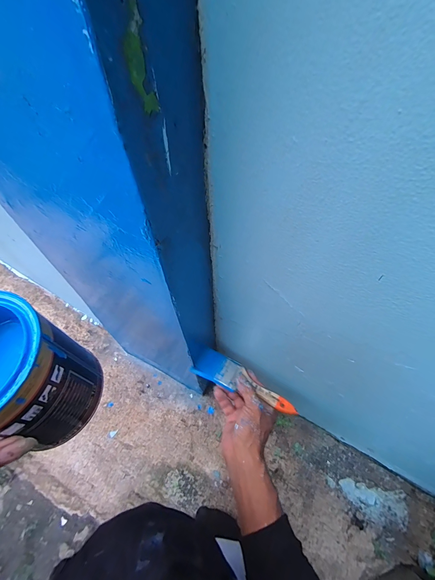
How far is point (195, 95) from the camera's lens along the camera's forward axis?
0.18m

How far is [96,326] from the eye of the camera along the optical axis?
0.81 metres

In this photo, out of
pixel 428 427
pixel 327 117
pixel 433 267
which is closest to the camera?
pixel 327 117

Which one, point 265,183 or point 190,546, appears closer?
point 265,183

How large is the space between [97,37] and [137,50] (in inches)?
1.01

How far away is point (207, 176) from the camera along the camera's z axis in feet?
0.77

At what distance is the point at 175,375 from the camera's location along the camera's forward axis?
28.31 inches

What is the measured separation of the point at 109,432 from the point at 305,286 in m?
0.61

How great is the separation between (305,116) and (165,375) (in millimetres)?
673

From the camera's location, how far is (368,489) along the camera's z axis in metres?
0.60

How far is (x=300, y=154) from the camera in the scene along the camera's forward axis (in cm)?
18.0

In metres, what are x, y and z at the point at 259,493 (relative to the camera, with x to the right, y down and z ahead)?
(0.056, 0.269, 0.377)

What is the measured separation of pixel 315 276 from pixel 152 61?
0.20 metres

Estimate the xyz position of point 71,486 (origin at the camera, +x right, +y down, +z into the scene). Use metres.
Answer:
(-0.325, 0.437, 0.631)

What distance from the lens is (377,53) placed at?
12.5cm

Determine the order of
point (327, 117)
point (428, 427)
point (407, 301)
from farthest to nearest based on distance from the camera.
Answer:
point (428, 427)
point (407, 301)
point (327, 117)

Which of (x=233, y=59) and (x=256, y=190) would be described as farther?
(x=256, y=190)

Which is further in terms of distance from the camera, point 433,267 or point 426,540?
point 426,540

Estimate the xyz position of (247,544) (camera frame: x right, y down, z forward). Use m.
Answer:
(0.039, 0.330, 0.368)

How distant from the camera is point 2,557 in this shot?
0.58 metres

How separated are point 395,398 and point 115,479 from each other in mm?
588

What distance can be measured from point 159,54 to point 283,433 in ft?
2.31

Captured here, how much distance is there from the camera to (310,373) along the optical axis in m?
0.44
